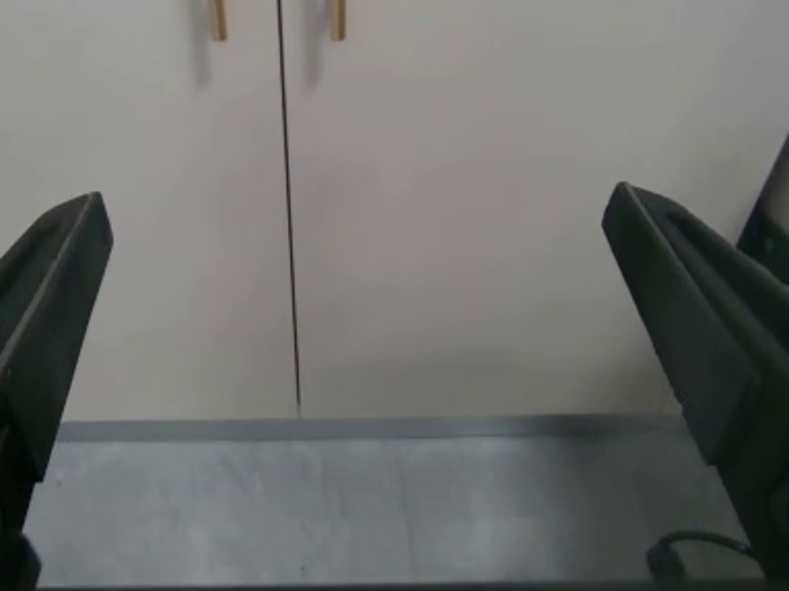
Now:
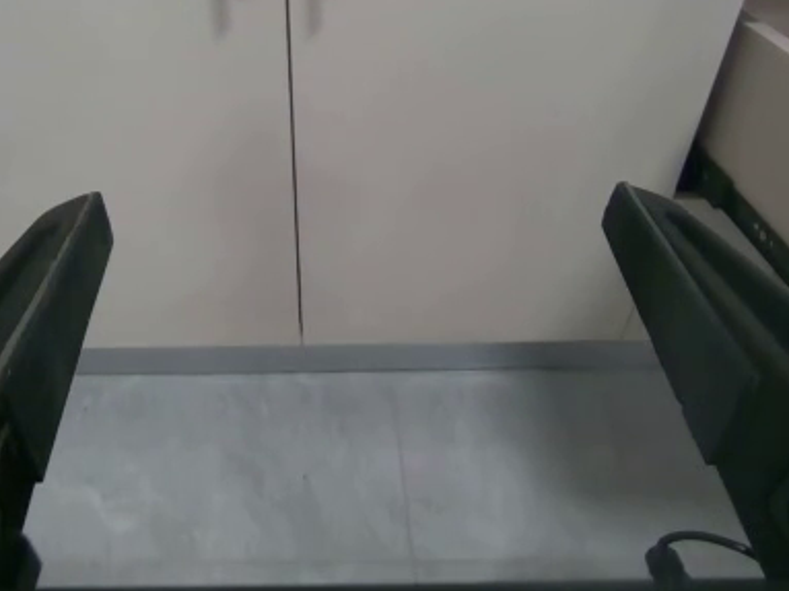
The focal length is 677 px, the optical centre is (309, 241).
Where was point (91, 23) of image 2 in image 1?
[47, 73]
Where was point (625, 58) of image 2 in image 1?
[682, 113]
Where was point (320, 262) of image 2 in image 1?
[320, 332]
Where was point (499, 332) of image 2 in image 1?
[521, 403]
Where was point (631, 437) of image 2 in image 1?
[667, 519]
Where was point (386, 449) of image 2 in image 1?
[393, 533]
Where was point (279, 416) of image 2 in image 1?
[273, 492]
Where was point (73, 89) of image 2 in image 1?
[28, 147]
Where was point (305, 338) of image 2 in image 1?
[303, 409]
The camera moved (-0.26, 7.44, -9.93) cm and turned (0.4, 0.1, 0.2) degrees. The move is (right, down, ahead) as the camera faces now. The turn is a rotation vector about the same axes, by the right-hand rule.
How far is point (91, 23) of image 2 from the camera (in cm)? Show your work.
In image 1: (47, 73)
Lens distortion: small
Corrected for the turn = (47, 73) rotated by (-0.4, -0.1, -0.2) degrees = (46, 79)
Shift in y = 79 - 23 = 56 px
Pixels from centre = 79 - 241 = -162 px
Depth = (focal length × move down - pixels from centre × move ahead) / shift = (677 × 7.44 - (-162) × (-9.93)) / 56 = (5036.88 - 1608.66) / 56 = 3428.22 / 56 = 61.2 cm
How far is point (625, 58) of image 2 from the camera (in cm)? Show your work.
In image 1: (682, 113)
Lens distortion: small
Corrected for the turn = (682, 113) rotated by (-0.4, -0.1, -0.2) degrees = (680, 117)
Shift in y = 117 - 58 = 59 px
Pixels from centre = 117 - 241 = -124 px
Depth = (focal length × move down - pixels from centre × move ahead) / shift = (677 × 7.44 - (-124) × (-9.93)) / 59 = (5036.88 - 1231.32) / 59 = 3805.56 / 59 = 64.5 cm
